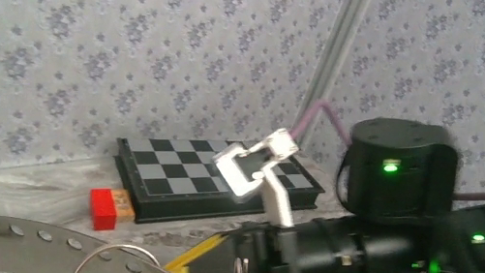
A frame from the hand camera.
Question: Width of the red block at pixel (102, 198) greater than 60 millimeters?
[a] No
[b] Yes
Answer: a

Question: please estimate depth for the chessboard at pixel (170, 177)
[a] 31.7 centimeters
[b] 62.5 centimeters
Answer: b

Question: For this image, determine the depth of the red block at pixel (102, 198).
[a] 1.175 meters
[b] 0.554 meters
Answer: b

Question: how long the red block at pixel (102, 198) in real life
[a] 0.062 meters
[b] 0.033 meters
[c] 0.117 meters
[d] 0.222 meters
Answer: a

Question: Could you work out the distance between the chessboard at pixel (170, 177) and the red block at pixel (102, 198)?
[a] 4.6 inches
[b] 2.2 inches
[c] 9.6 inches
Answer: a

